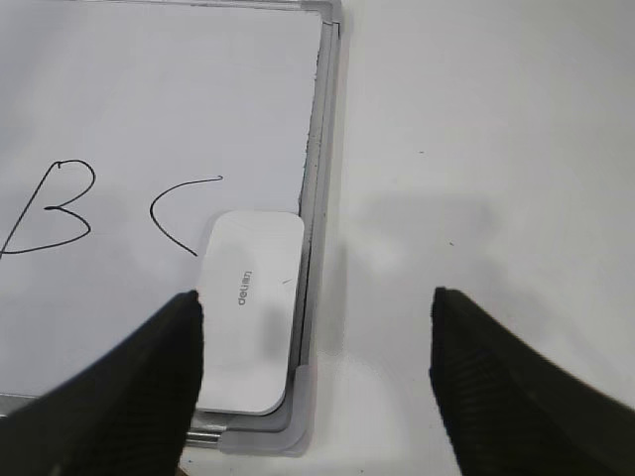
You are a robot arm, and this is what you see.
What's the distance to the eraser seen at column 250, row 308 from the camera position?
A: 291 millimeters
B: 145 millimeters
A

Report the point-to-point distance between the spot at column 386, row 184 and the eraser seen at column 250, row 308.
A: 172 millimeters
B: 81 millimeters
A

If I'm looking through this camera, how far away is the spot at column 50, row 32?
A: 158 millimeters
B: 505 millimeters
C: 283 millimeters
B

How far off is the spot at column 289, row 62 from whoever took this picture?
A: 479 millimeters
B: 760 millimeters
A

